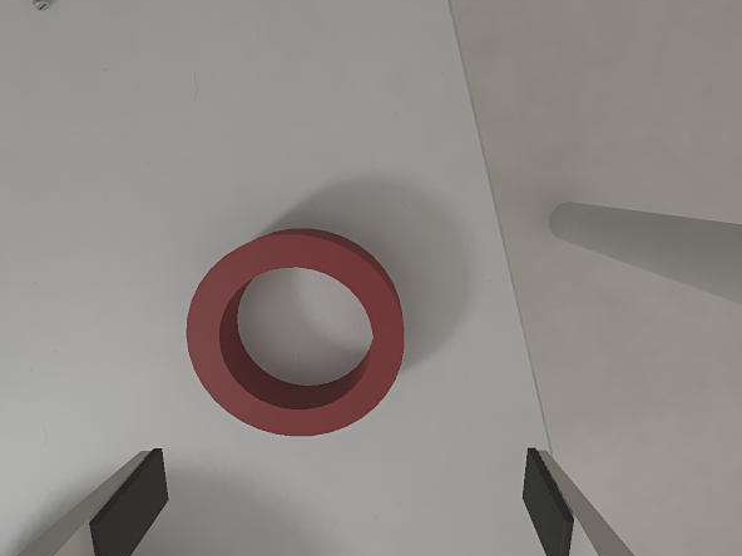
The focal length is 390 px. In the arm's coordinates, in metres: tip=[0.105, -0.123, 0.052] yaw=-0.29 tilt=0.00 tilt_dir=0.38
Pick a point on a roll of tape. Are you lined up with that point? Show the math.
Roll of tape: at (265, 390)
Where the gripper would land: (368, 322)
Gap right in the image: about -0.055 m
Gap up in the image: about -0.033 m
Image right, in the arm's axes = (cos(yaw), sin(yaw)) = (cos(-0.29), sin(-0.29)) = (0.958, -0.286)
Image up, in the arm's axes = (-sin(yaw), cos(yaw)) = (0.286, 0.958)
Move = gap right * image right + gap up * image up = -0.055 * (0.958, -0.286) + (-0.033) * (0.286, 0.958) = (-0.062, -0.016) m
Target = tip + move = (0.105, -0.123) + (-0.062, -0.016) = (0.043, -0.139) m
Distance to move = sqrt((-0.062)^2 + (-0.016)^2) = 0.064 m
Lined up (within 0.02 m)? 0.064 >= 0.02, so no
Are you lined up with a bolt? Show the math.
Bolt: at (36, 0)
Where the gripper would land: (368, 322)
Gap right in the image: about -0.149 m
Gap up in the image: about 0.154 m
Image right, in the arm's axes = (cos(yaw), sin(yaw)) = (cos(-0.29), sin(-0.29)) = (0.958, -0.286)
Image up, in the arm's axes = (-sin(yaw), cos(yaw)) = (0.286, 0.958)
Move = gap right * image right + gap up * image up = -0.149 * (0.958, -0.286) + 0.154 * (0.286, 0.958) = (-0.099, 0.190) m
Target = tip + move = (0.105, -0.123) + (-0.099, 0.190) = (0.006, 0.067) m
Distance to move = sqrt((-0.099)^2 + 0.190^2) = 0.214 m
Lined up (within 0.02 m)? 0.214 >= 0.02, so no
